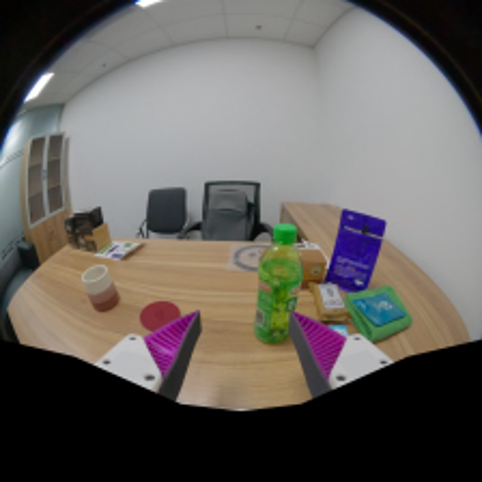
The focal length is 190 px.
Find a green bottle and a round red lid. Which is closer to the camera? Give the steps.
Green bottle: at (278, 287), depth ≈ 23.8 cm
Round red lid: at (164, 315), depth ≈ 33.7 cm
Depths: 23.8 < 33.7
Closer: green bottle
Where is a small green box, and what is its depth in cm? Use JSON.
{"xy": [366, 328], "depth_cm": 26.7}
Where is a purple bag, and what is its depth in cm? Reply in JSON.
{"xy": [356, 248], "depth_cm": 38.5}
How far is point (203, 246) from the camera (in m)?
0.652
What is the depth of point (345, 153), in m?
1.129
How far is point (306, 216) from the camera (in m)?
1.030
